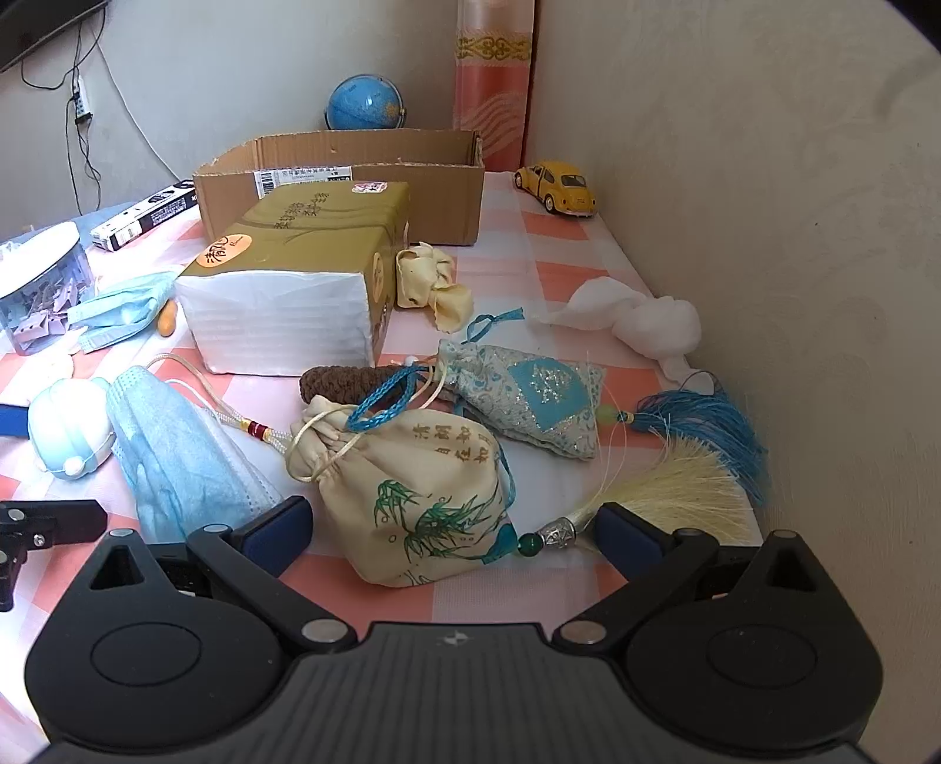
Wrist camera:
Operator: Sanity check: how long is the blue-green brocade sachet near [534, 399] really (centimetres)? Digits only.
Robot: 6.2
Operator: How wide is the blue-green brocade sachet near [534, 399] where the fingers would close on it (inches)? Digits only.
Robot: 1.4
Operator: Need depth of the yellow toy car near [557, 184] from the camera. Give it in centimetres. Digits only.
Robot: 37.2
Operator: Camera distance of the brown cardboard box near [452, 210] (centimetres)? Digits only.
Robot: 29.1
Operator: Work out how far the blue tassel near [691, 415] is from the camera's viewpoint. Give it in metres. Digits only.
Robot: 0.192
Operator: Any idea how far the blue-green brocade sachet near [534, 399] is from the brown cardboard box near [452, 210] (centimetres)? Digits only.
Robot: 18.4
